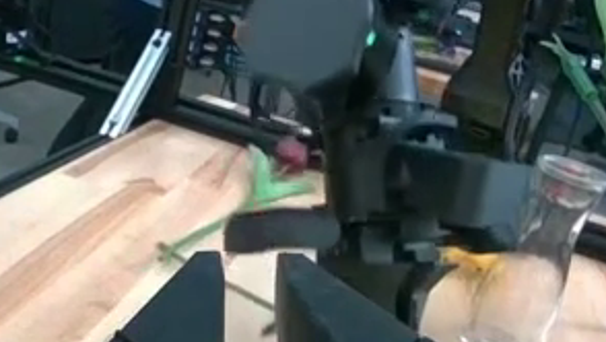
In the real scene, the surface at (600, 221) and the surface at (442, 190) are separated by 545 millimeters, point to point.
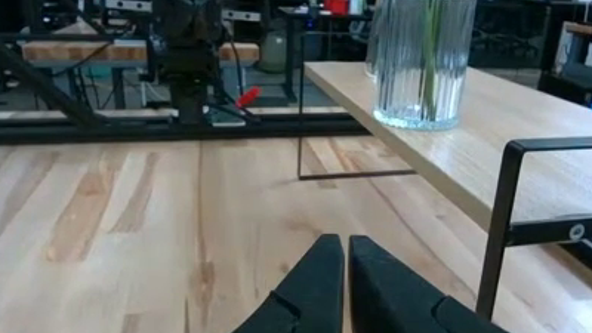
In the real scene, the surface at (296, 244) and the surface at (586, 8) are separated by 4013 millimeters, point to point.
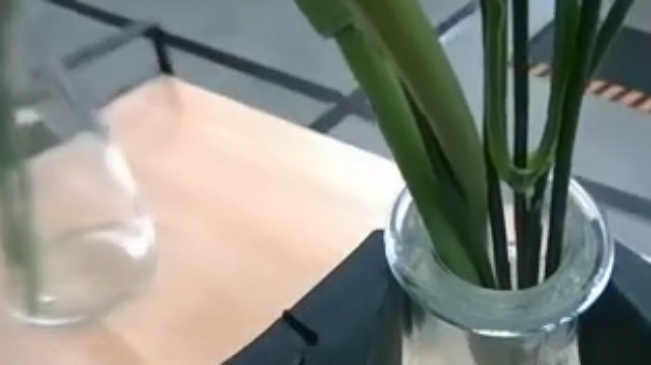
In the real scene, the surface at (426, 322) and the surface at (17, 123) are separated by 190 millimeters, point to point.
